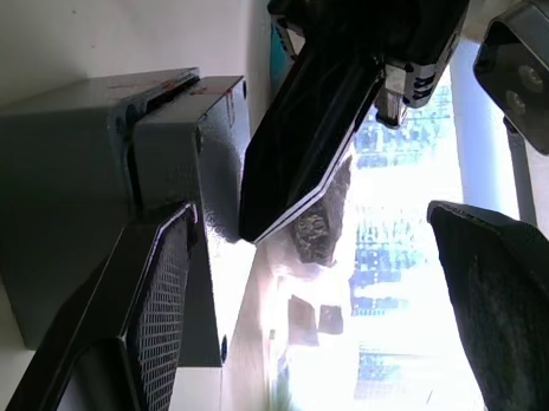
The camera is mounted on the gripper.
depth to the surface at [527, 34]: 129 mm
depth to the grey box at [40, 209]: 108 mm
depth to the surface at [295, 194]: 134 mm
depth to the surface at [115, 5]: 190 mm
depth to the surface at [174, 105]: 124 mm
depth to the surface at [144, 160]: 105 mm
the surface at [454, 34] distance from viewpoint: 134 mm
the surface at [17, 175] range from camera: 105 mm
